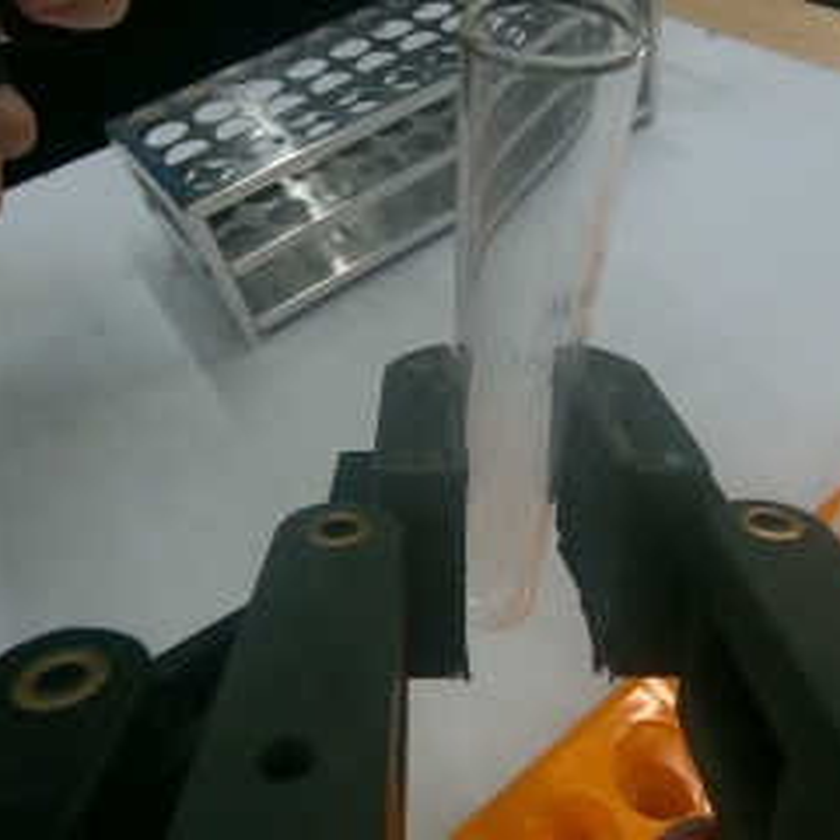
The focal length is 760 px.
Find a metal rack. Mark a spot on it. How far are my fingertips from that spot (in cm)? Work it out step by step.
Where the fingertips would meet: pixel (514, 464), depth ≈ 11.2 cm
Metal rack: pixel (288, 159), depth ≈ 29.3 cm
Ahead = object depth - fingertip depth = 29.3 - 11.2 = 18.1 cm
Right of the fingertips ≈ -7.2 cm
Down from the fingertips ≈ -10.7 cm
Distance = sqrt(ahead^2 + right^2 + down^2) = sqrt(18.1^2 + (-7.2)^2 + (-10.7)^2) = 22.2 cm
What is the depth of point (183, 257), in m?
0.350
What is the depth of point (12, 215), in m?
0.451
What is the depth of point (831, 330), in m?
0.284
